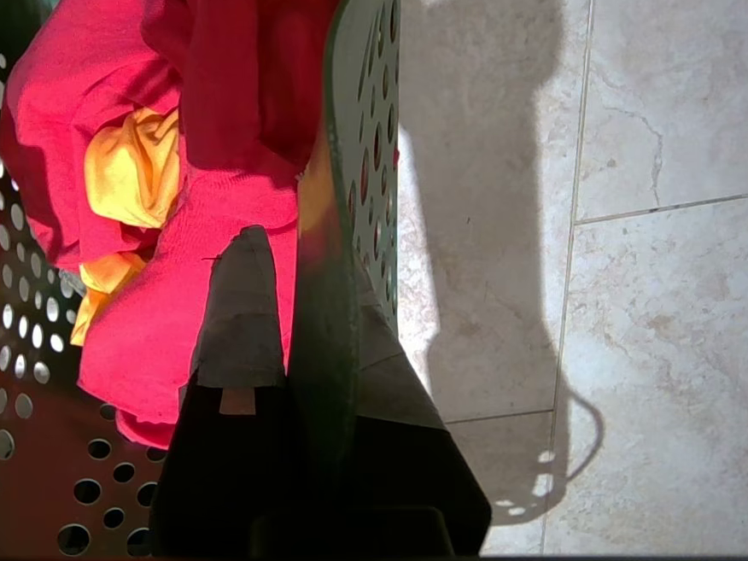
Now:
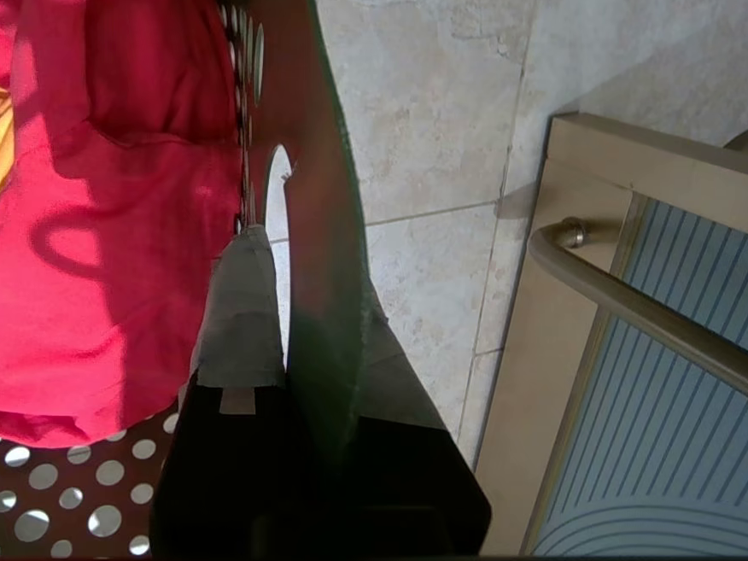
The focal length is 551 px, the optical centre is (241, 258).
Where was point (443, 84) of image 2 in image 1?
out of view
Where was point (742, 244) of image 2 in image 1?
out of view
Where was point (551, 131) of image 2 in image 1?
out of view
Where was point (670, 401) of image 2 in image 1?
out of view
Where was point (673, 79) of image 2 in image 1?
out of view
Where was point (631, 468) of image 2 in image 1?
out of view
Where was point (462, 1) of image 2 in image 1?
out of view
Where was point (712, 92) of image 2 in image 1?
out of view
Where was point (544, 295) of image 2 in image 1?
out of view
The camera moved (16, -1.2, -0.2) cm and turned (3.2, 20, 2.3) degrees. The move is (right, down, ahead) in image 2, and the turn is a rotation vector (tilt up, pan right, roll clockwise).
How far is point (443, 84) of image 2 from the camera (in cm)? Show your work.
Match in image 1: out of view, so can't triangulate
Depth by eye ≈ 52.9 cm
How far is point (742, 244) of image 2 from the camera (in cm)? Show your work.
Match in image 1: out of view, so can't triangulate
Depth by eye ≈ 42.2 cm
